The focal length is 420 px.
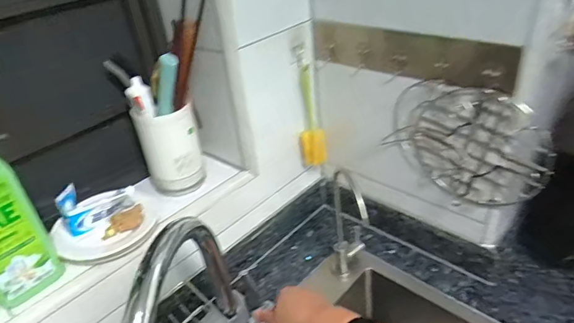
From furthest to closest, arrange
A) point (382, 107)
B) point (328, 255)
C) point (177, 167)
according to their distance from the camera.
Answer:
point (328, 255) > point (382, 107) > point (177, 167)

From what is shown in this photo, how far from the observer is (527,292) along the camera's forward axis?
0.708 meters

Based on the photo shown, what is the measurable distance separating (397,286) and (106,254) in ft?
1.644

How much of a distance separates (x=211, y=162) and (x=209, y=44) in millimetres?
224

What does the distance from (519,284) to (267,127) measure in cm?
52.6

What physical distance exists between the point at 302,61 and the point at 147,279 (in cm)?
52.9

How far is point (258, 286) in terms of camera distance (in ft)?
2.506

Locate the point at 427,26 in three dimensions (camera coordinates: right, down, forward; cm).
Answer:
(26.6, -25.7, 79.1)

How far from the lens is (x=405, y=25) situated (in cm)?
85.2

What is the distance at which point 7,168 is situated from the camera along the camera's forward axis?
0.483 m

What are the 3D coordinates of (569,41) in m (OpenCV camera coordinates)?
(0.400, -0.169, 0.588)

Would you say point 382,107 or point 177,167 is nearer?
point 177,167

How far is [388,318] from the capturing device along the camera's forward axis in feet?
2.631

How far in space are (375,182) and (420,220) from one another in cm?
11.2

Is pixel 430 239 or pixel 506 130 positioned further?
pixel 430 239

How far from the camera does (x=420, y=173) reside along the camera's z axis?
75.1 cm

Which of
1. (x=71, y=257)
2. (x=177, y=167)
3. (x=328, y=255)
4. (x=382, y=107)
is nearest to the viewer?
(x=71, y=257)

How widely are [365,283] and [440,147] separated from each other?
305 millimetres

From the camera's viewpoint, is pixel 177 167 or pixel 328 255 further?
pixel 328 255

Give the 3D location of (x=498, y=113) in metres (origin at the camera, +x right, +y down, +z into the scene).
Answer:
(0.309, -0.070, 0.609)

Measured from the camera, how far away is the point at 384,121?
75.0 cm

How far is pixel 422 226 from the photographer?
794 mm

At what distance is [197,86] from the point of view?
74.9cm
